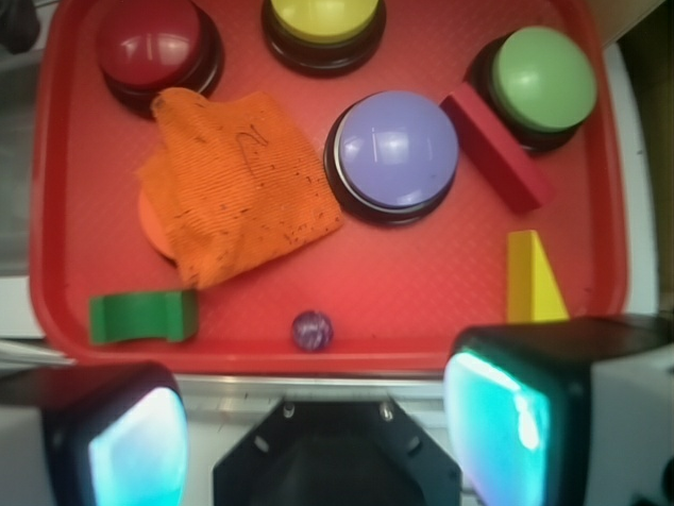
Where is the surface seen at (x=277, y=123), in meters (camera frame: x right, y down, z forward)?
(-0.037, -0.082, 0.221)

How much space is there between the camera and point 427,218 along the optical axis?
0.241 m

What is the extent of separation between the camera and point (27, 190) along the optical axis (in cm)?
23.4

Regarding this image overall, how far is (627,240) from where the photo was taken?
0.779 feet

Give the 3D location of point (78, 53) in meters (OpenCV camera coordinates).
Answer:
(-0.194, -0.151, 0.237)

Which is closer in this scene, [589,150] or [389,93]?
[389,93]

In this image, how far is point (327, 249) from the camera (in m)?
0.237

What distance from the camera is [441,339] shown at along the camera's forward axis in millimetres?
234

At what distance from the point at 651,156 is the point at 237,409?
36.6cm

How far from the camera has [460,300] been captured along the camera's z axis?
0.784 feet

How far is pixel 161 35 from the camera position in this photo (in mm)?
201

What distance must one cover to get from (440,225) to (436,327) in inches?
2.72

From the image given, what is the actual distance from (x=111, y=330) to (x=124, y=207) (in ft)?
0.277

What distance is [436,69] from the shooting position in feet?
0.819

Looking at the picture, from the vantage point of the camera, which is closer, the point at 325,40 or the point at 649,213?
the point at 325,40

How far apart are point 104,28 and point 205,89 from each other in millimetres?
73

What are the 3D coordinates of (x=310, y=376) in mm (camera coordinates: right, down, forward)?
(-16, 79, 222)

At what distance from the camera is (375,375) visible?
0.224 meters

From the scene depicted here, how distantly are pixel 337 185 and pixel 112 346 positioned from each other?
0.600 feet
